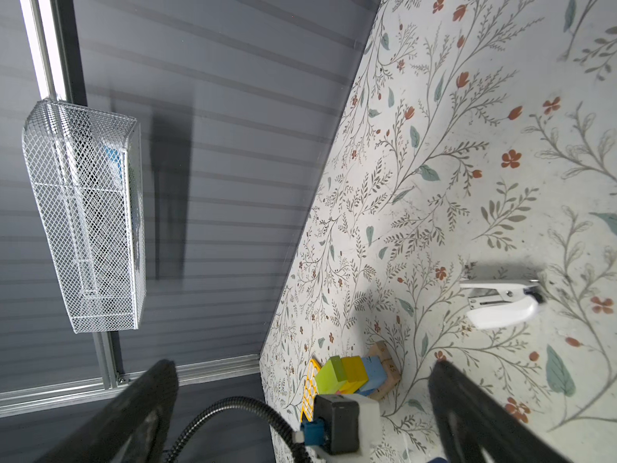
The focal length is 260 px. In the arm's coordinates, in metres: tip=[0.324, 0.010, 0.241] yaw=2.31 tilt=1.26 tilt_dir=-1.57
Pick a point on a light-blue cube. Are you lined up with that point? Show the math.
Light-blue cube: at (372, 364)
Going straight down, the gripper lands at: (594, 331)
Error right in the picture: about -0.219 m
Error up in the picture: about -0.065 m
Picture right, in the arm's axes = (cos(yaw), sin(yaw)) = (cos(2.31), sin(2.31)) = (-0.674, 0.739)
Picture up, in the arm's axes = (-sin(yaw), cos(yaw)) = (-0.739, -0.674)
Move = error right * picture right + error up * picture up = -0.219 * (-0.674, 0.739) + (-0.065) * (-0.739, -0.674) = (0.196, -0.118) m
New position = tip + move = (0.324, 0.010) + (0.196, -0.118) = (0.520, -0.108) m
Distance to move = sqrt(0.196^2 + (-0.118)^2) = 0.229 m
Lined up (within 0.02 m)? 0.229 >= 0.02, so no
